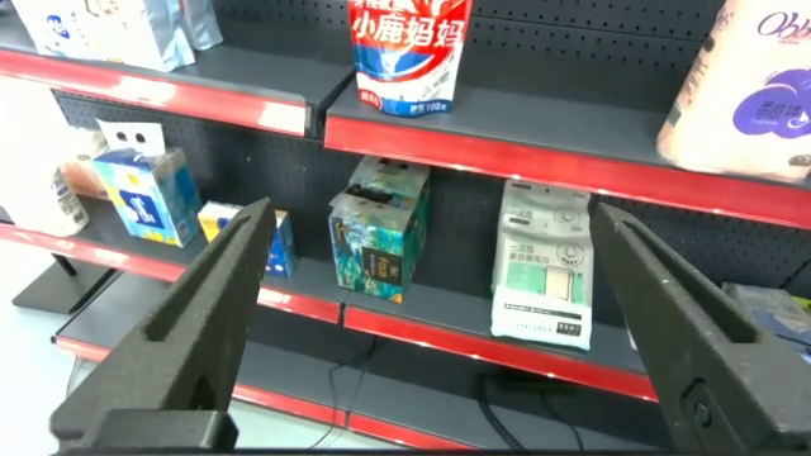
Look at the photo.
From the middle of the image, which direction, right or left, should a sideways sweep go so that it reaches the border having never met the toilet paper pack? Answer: left
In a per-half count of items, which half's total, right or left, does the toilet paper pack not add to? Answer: left
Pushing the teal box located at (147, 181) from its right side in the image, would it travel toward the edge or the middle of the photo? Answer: the edge
